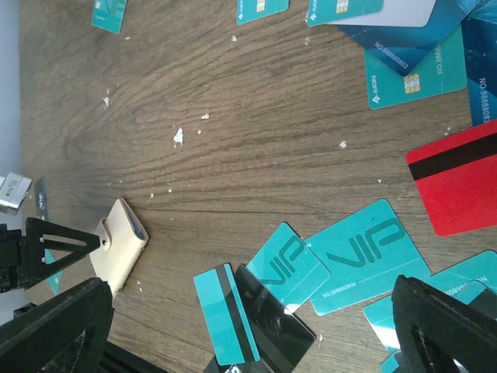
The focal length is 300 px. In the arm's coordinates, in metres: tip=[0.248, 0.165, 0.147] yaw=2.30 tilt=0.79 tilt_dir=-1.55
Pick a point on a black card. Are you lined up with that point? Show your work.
Black card: at (272, 322)
Going straight down, the gripper lands at: (375, 245)
Gap right in the picture ~ -0.082 m
Gap up in the picture ~ -0.071 m
Picture right, in the arm's axes = (cos(yaw), sin(yaw)) = (cos(2.30), sin(2.30)) = (-0.666, 0.746)
Picture up, in the arm's axes = (-sin(yaw), cos(yaw)) = (-0.746, -0.666)
Move = gap right * picture right + gap up * picture up = -0.082 * (-0.666, 0.746) + (-0.071) * (-0.746, -0.666) = (0.108, -0.014) m
Goal = tip + move = (0.248, 0.165) + (0.108, -0.014) = (0.356, 0.151) m
Length of the move = sqrt(0.108**2 + (-0.014)**2) = 0.109 m
Lined up (within 0.02 m)? 0.109 >= 0.02, so no
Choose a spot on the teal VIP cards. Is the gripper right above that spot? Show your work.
Teal VIP cards: at (365, 256)
Going straight down, the gripper lands at: (375, 245)
Gap right in the picture ~ -0.007 m
Gap up in the picture ~ -0.009 m
Picture right, in the arm's axes = (cos(yaw), sin(yaw)) = (cos(2.30), sin(2.30)) = (-0.666, 0.746)
Picture up, in the arm's axes = (-sin(yaw), cos(yaw)) = (-0.746, -0.666)
Move = gap right * picture right + gap up * picture up = -0.007 * (-0.666, 0.746) + (-0.009) * (-0.746, -0.666) = (0.011, 0.001) m
Goal = tip + move = (0.248, 0.165) + (0.011, 0.001) = (0.259, 0.166) m
Length of the move = sqrt(0.011**2 + 0.001**2) = 0.011 m
Lined up (within 0.02 m)? 0.011 < 0.02, so yes
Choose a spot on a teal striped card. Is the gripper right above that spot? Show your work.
Teal striped card: at (221, 311)
Going straight down, the gripper lands at: (375, 245)
Gap right in the picture ~ -0.139 m
Gap up in the picture ~ -0.074 m
Picture right, in the arm's axes = (cos(yaw), sin(yaw)) = (cos(2.30), sin(2.30)) = (-0.666, 0.746)
Picture up, in the arm's axes = (-sin(yaw), cos(yaw)) = (-0.746, -0.666)
Move = gap right * picture right + gap up * picture up = -0.139 * (-0.666, 0.746) + (-0.074) * (-0.746, -0.666) = (0.148, -0.054) m
Goal = tip + move = (0.248, 0.165) + (0.148, -0.054) = (0.396, 0.111) m
Length of the move = sqrt(0.148**2 + (-0.054)**2) = 0.158 m
Lined up (within 0.02 m)? 0.158 >= 0.02, so no
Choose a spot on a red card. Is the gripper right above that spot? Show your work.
Red card: at (458, 179)
Going straight down, the gripper lands at: (375, 245)
Gap right in the picture ~ 0.047 m
Gap up in the picture ~ 0.042 m
Picture right, in the arm's axes = (cos(yaw), sin(yaw)) = (cos(2.30), sin(2.30)) = (-0.666, 0.746)
Picture up, in the arm's axes = (-sin(yaw), cos(yaw)) = (-0.746, -0.666)
Move = gap right * picture right + gap up * picture up = 0.047 * (-0.666, 0.746) + 0.042 * (-0.746, -0.666) = (-0.063, 0.007) m
Goal = tip + move = (0.248, 0.165) + (-0.063, 0.007) = (0.185, 0.172) m
Length of the move = sqrt((-0.063)**2 + 0.007**2) = 0.063 m
Lined up (within 0.02 m)? 0.063 >= 0.02, so no
